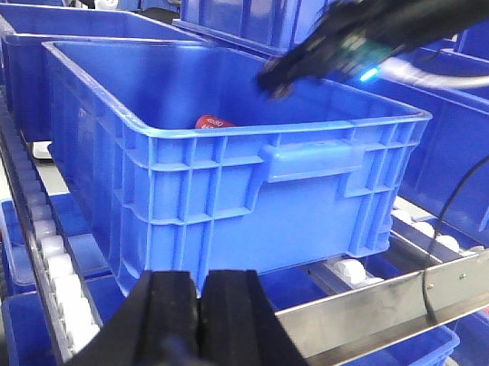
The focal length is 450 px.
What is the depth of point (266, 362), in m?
0.080
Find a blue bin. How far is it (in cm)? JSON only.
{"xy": [293, 187], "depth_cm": 41.8}
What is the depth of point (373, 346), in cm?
48.1
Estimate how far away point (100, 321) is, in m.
0.383
